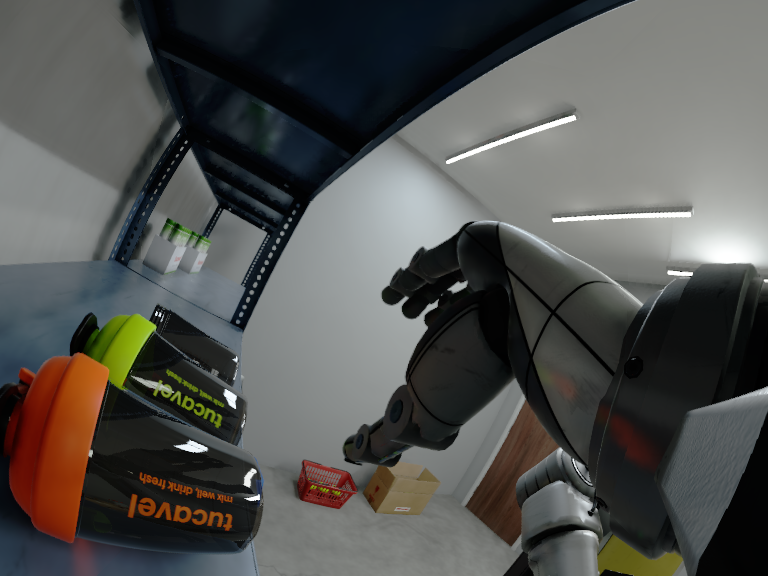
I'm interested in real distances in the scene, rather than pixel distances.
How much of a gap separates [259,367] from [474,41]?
223.6 cm

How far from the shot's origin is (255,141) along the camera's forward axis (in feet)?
1.905

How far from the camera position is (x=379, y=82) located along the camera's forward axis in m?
0.283

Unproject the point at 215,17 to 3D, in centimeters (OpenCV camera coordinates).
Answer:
(-20.2, -32.5, 23.2)

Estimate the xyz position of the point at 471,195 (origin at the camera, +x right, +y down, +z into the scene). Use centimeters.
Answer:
(80.8, -85.4, 270.3)

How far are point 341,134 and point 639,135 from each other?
65.85 inches

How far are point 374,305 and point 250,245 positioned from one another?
1028 mm

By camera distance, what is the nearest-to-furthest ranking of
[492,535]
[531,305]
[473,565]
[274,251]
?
[531,305]
[274,251]
[473,565]
[492,535]

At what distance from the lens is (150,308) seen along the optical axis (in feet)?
1.516

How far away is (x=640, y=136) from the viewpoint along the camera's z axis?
110.5cm

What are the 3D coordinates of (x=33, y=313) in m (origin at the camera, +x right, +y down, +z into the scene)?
(-0.380, 0.028, 0.179)

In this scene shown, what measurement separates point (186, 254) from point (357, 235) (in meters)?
1.374

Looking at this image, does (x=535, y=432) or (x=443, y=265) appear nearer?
(x=443, y=265)

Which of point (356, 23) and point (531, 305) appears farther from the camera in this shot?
point (356, 23)

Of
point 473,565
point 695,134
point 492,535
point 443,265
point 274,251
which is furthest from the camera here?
point 492,535

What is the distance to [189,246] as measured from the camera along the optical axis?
107.1cm

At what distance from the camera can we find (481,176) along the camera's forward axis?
235.1 cm

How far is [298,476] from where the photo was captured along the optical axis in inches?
86.42

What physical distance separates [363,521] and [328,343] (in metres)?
1.460

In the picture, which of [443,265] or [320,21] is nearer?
[443,265]

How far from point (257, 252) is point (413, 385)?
1939mm

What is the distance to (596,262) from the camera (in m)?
2.554

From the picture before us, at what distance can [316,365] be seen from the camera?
2234mm
